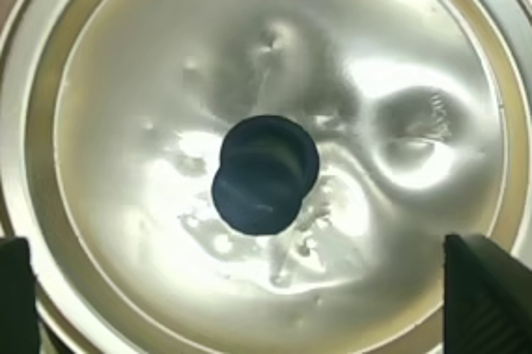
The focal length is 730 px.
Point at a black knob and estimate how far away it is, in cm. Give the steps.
Position in the image: (267, 174)
Edges: (251, 233), (280, 117)
Size in pixels = √((280 − 251)² + (233 − 117)²) = 120 px
Real size ≈ 3.1 cm
Distance from the camera = focal length × real size ÷ size in pixels = 730 × 3.1 ÷ 120 = 18.9 cm
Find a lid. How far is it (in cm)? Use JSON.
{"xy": [271, 77], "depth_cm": 20.4}
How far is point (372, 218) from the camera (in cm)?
20.7
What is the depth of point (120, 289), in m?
0.212
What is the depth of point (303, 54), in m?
0.204
